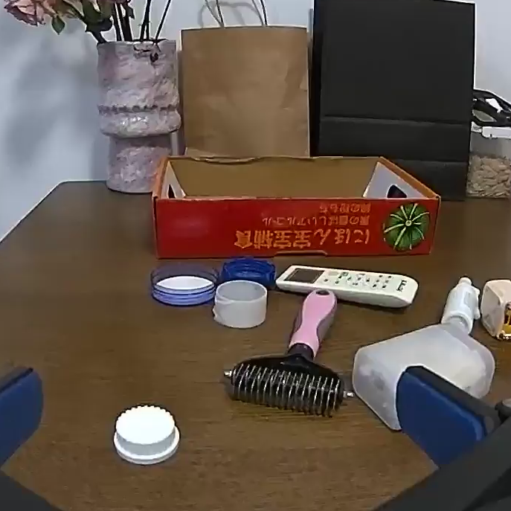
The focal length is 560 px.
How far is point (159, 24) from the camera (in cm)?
87.6
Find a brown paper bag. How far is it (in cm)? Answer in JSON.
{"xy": [246, 99], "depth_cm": 85.4}
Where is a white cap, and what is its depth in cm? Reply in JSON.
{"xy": [147, 434], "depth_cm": 31.3}
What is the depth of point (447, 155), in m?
0.83
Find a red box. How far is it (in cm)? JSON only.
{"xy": [213, 206], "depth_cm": 58.7}
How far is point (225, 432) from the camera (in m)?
0.34
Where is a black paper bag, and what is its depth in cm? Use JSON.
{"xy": [391, 62], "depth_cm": 78.9}
